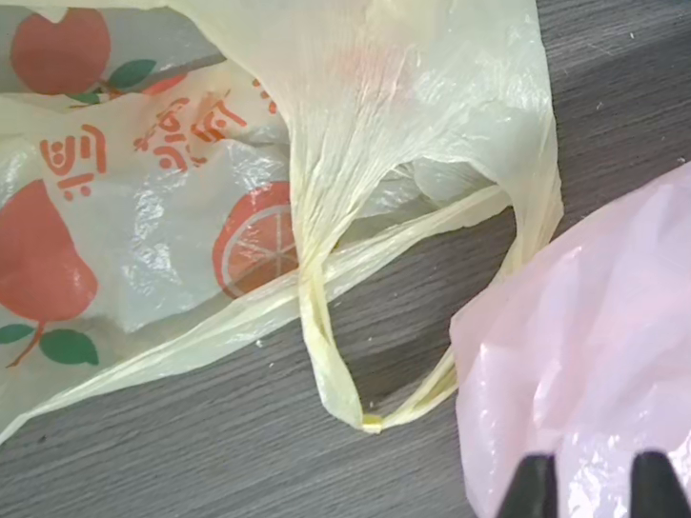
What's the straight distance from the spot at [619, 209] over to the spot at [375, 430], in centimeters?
My estimate is 15.9 cm.
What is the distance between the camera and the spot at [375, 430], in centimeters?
Estimated at 31.9 cm.
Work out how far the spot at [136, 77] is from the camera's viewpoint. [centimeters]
34.5 cm from the camera.
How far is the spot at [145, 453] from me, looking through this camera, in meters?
It's about 0.347 m away.
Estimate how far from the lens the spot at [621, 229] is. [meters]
I'd estimate 0.205 m.
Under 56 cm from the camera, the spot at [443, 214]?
yes
